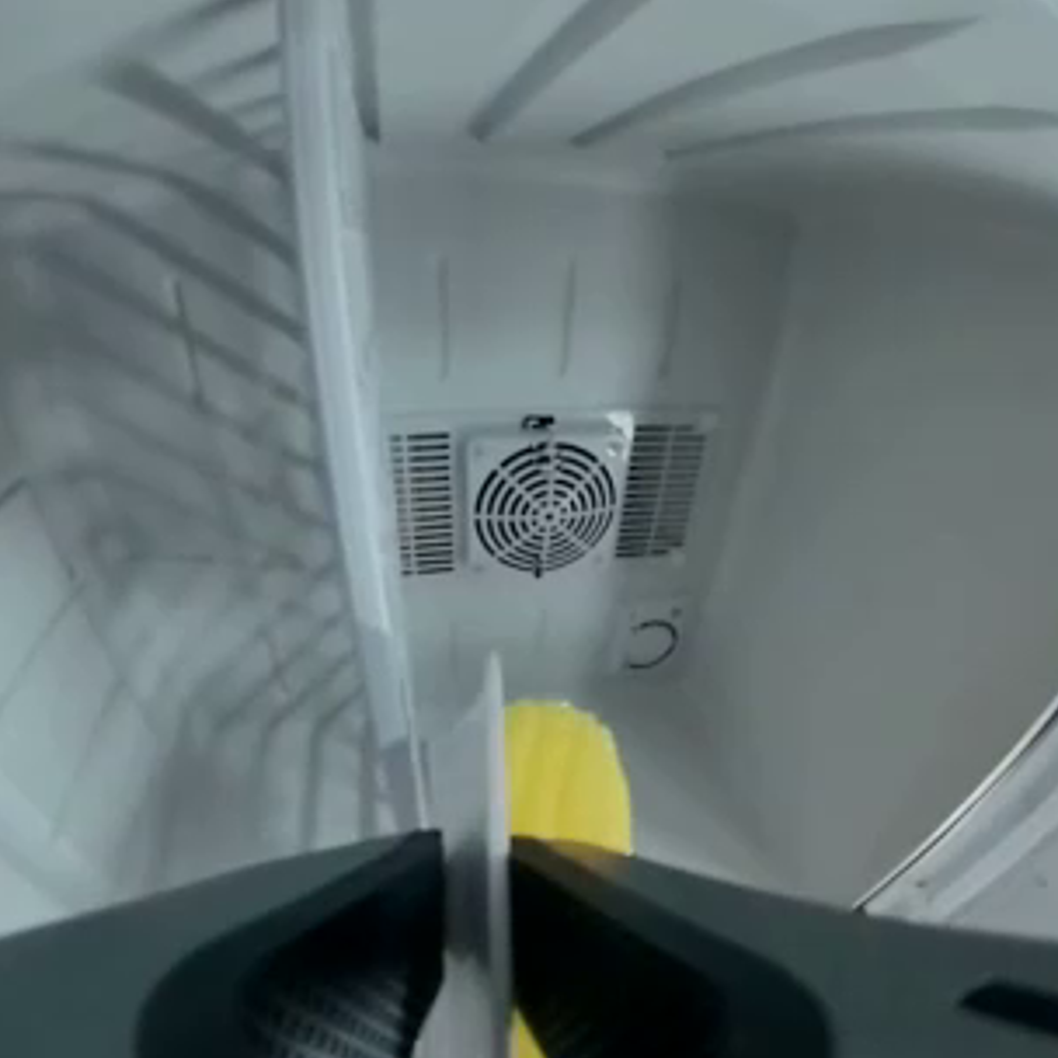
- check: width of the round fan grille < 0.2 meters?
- Yes
